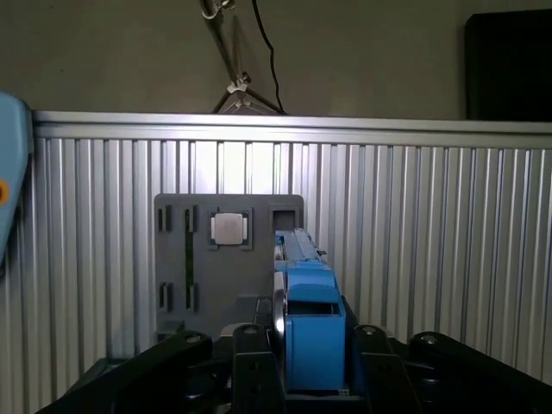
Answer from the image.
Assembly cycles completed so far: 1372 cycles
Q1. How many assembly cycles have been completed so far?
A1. So far, 1372 cycles have been completed.

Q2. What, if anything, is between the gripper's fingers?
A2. A blue object

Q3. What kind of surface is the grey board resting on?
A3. A ribbed silver metal surface

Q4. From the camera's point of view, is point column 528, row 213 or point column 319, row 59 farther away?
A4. Point column 319, row 59, I'd say.

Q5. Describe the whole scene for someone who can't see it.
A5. A camera looks past black gripper parts and a blue object toward a ribbed silver metal surface. A grey board with slots and a square silver, chip-like piece lies on that surface. Beyond its edge are a plain drab floor, a thin stand with a dark cable, and a black object in the corner.

